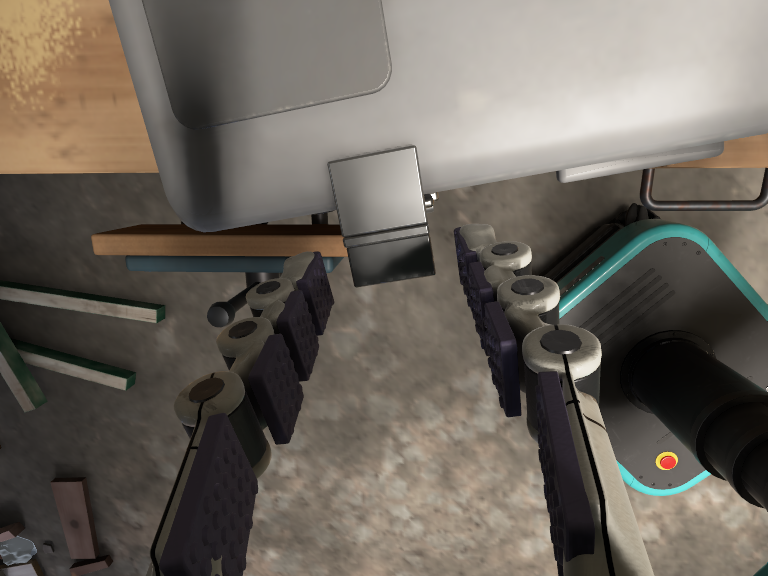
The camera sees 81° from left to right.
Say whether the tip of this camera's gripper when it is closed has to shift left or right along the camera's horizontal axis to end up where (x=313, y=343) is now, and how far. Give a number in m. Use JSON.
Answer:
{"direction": "left", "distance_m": 0.024}

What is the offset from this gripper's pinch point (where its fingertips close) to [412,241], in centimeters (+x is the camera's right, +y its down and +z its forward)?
(0.8, -1.8, 1.7)

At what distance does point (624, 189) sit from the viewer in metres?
1.10

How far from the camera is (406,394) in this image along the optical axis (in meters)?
1.29

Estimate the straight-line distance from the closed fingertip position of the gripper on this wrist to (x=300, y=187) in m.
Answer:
0.05

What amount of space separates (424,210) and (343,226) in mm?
30

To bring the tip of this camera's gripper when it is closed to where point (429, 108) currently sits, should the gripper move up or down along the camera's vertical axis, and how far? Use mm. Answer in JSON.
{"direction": "up", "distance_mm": 63}

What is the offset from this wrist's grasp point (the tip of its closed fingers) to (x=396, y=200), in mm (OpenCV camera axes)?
(2, -32, 10)

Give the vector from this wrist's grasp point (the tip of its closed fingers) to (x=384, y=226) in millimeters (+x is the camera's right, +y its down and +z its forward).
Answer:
(-2, -23, 12)

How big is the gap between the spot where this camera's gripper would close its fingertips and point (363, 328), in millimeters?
1104

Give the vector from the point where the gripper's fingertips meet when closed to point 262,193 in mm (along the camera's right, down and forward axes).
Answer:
(-48, -36, 17)

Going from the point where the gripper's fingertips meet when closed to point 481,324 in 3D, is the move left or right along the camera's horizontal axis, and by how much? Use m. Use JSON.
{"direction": "right", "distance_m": 0.025}

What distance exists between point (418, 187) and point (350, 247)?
3.4 cm

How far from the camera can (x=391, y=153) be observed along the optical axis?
15.5 centimetres

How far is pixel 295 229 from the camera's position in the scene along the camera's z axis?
1.259 ft

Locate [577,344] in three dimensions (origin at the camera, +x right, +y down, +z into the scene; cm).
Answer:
(3.8, 1.1, 8.7)

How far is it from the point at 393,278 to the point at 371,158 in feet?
0.15

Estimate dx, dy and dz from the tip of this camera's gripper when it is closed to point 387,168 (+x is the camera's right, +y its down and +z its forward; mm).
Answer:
(-1, -43, 7)

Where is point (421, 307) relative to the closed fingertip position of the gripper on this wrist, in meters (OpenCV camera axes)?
(0.100, 0.052, 1.067)

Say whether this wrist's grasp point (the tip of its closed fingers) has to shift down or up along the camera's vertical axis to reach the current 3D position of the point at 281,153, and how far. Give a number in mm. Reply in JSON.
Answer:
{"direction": "up", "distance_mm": 50}
